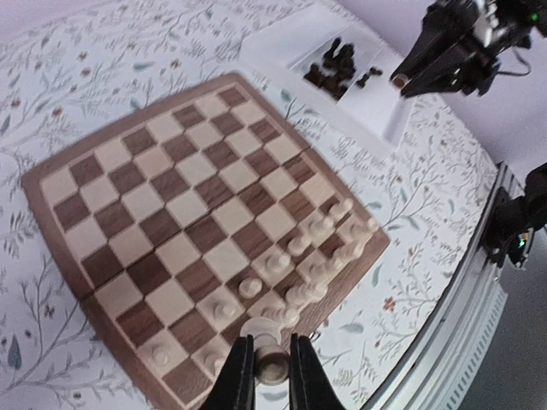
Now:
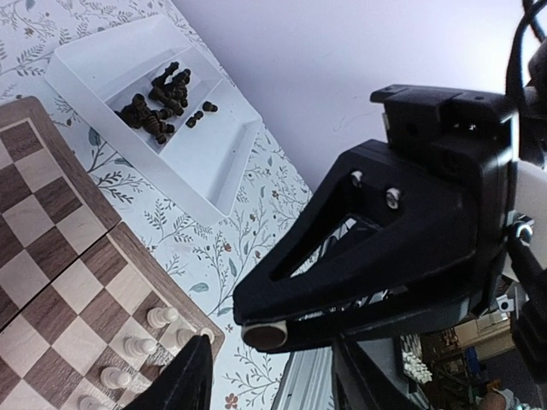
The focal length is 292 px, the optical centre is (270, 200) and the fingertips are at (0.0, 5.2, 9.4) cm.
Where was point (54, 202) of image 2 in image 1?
[262, 132]
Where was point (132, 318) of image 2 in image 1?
[317, 209]
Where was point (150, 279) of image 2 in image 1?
[333, 186]
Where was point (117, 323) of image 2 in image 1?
[306, 211]
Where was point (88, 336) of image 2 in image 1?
[282, 217]
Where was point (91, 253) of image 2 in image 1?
[289, 164]
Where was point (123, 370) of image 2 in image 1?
[306, 242]
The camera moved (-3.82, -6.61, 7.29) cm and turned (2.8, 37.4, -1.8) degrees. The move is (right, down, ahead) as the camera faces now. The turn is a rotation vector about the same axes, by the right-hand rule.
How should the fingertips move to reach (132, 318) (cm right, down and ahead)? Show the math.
In image 1: (317, 209)
Lens distortion: too large to triangulate
Depth by eye ≈ 19.0 cm
Right of the camera ≈ -10.4 cm
Down from the camera ≈ 8.8 cm
From the fingertips = (right, down, depth) - fingertips = (-10.4, 8.8, 19.0) - (0.0, 5.2, 9.4) = (-10.4, 3.6, 9.6) cm
Between the fingers? no
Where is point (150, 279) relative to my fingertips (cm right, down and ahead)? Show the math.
In image 1: (333, 186)
Lens distortion: too large to triangulate
Depth by eye ≈ 21.9 cm
Right of the camera ≈ -9.8 cm
Down from the camera ≈ 6.5 cm
From the fingertips = (right, down, depth) - fingertips = (-9.8, 6.5, 21.9) - (0.0, 5.2, 9.4) = (-9.8, 1.3, 12.5) cm
Between the fingers? no
